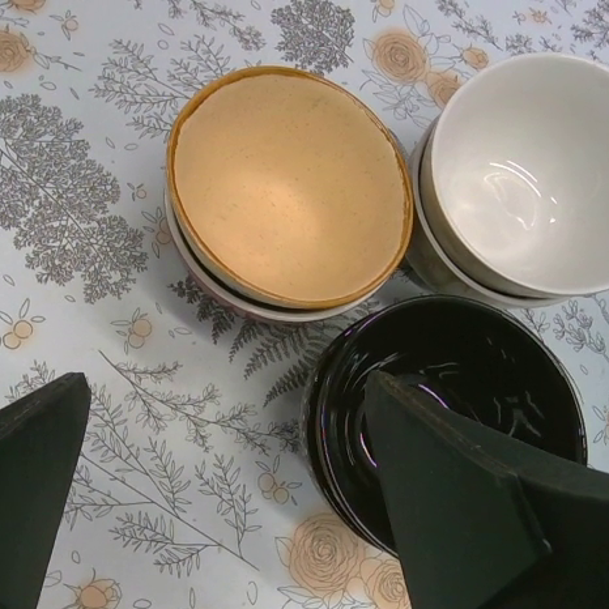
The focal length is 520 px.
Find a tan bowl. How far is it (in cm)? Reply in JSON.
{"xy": [289, 183], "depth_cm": 23.2}
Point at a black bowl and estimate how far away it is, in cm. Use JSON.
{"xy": [502, 379], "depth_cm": 23.4}
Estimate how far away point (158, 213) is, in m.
0.29
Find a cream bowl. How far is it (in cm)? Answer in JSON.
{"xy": [537, 170], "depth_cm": 27.3}
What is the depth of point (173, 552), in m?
0.25
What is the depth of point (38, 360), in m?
0.26
